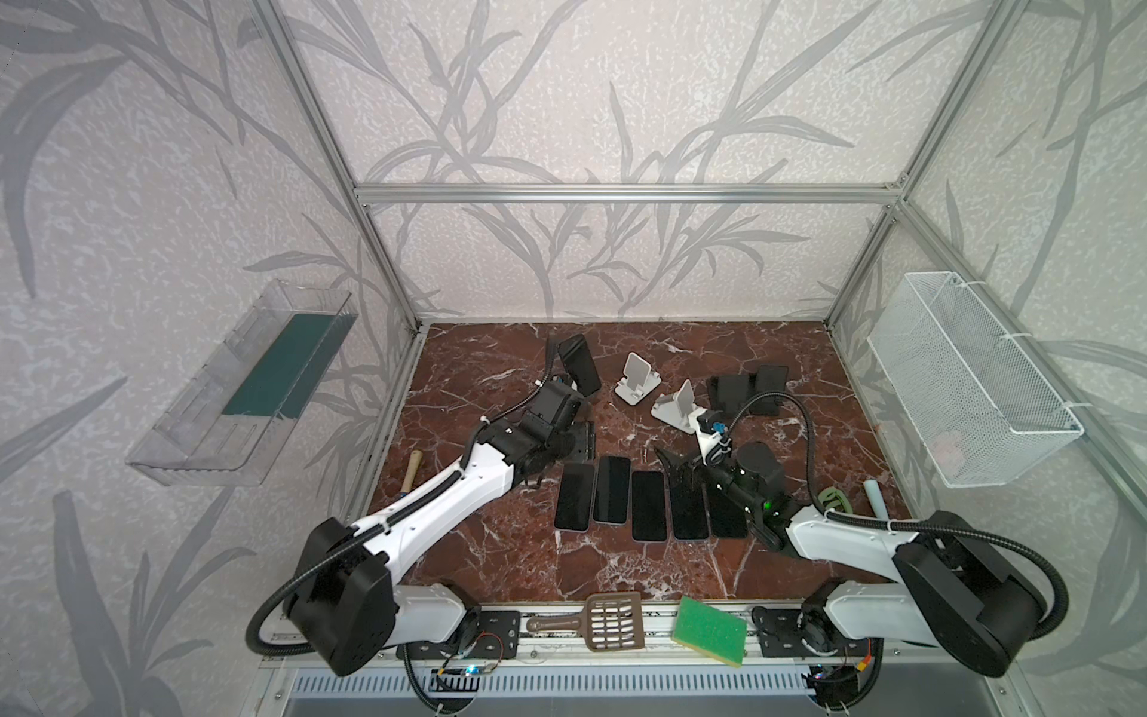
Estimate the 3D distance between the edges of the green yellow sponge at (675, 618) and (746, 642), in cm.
12.2
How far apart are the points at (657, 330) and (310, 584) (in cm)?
96.8
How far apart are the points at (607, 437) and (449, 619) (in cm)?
49.2
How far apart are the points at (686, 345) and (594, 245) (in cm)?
36.2
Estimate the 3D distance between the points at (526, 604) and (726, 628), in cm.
35.2
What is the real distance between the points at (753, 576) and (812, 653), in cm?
14.0
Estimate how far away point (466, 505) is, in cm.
51.4
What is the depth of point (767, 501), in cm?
67.2
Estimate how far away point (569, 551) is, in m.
0.853
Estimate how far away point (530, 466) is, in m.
0.584
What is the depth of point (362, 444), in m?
1.041
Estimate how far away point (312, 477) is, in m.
0.869
